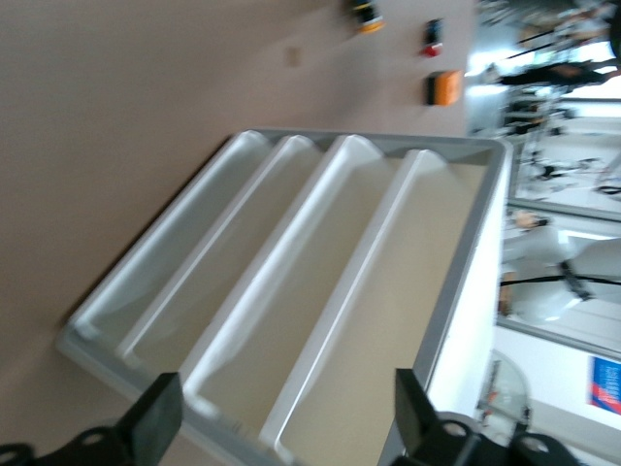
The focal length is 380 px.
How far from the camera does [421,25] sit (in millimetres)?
866

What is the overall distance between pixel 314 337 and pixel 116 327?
7.23 inches

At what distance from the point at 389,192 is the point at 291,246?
86 millimetres

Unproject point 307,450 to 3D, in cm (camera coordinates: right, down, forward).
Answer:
(-0.3, 11.4, 20.0)

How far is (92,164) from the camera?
306 mm

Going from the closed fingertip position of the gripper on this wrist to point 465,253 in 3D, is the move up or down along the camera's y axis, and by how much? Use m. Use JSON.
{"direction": "up", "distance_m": 0.052}

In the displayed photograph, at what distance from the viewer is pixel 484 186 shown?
0.882ft

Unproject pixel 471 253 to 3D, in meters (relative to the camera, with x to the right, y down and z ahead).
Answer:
(0.099, 0.010, 0.235)

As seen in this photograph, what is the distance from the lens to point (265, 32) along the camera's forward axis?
17.48 inches

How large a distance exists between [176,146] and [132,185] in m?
0.060

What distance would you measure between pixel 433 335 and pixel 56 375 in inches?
12.09

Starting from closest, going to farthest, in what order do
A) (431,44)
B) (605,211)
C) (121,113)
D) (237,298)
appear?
(237,298), (121,113), (431,44), (605,211)

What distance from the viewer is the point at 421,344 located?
20.7cm

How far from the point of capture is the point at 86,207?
30.8 centimetres

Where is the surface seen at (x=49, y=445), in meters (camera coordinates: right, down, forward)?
(-0.225, 0.177, 0.318)

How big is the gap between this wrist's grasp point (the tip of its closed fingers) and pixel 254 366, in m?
0.096

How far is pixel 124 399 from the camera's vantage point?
1.228ft

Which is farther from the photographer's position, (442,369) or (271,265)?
(271,265)

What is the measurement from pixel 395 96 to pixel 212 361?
0.724 meters

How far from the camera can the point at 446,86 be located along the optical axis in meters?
0.946

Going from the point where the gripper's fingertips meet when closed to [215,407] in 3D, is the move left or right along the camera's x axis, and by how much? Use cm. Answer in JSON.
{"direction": "left", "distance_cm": 5.2}

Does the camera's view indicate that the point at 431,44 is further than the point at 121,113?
Yes

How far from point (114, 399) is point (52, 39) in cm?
31.5

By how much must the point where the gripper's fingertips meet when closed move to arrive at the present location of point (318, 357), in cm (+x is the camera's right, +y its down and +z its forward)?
(1.3, 0.9, 5.9)

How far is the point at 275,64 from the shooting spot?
468mm

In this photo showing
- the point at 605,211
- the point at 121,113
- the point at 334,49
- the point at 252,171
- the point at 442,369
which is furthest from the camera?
the point at 605,211
